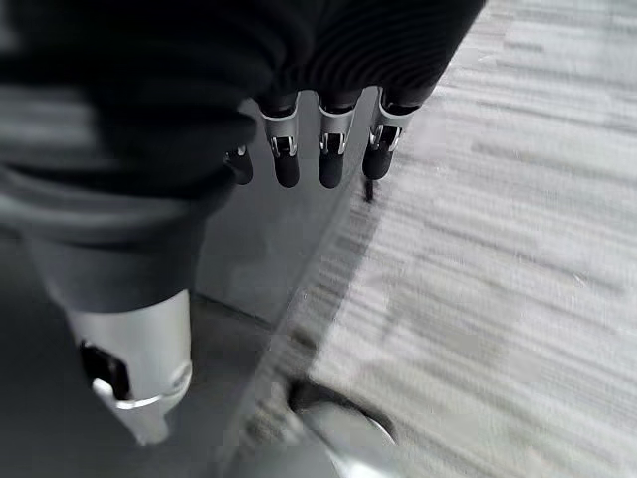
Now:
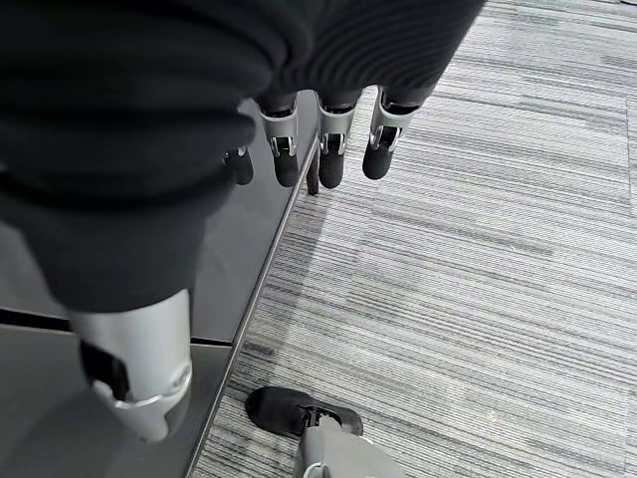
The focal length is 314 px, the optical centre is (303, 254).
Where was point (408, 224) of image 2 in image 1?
[462, 241]
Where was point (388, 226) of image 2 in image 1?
[440, 241]
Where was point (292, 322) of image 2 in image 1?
[334, 321]
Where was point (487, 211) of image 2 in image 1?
[552, 236]
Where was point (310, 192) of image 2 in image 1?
[364, 198]
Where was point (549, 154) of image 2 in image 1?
[633, 180]
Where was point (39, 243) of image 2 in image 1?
on the gripper
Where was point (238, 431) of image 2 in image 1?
[275, 412]
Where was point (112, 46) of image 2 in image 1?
on the gripper
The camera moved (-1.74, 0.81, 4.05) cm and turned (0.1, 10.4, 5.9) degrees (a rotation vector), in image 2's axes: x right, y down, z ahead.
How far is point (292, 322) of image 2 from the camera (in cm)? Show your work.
In image 1: (334, 321)
Lens distortion: small
With the camera's turn undone = (334, 321) rotated by (-0.1, -10.4, -5.9) degrees = (284, 321)
Disparity in x = 284 - 292 = -8 px, too small to triangulate
Depth ≈ 57.9 cm
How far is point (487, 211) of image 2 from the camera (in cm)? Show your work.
In image 1: (552, 236)
Lens distortion: small
With the camera's turn undone = (552, 236) rotated by (-0.1, -10.4, -5.9) degrees = (467, 219)
Disparity in x = 467 - 487 = -20 px
Pixels from centre = 467 - 303 = 164 px
Depth = (focal length × move right - pixels from centre × move ahead) / disparity = (314 × (-1.74) - 164 × 4.05) / (-20) = (-546.36 - 664.2) / (-20) = -1210.56 / (-20) = 60.5 cm
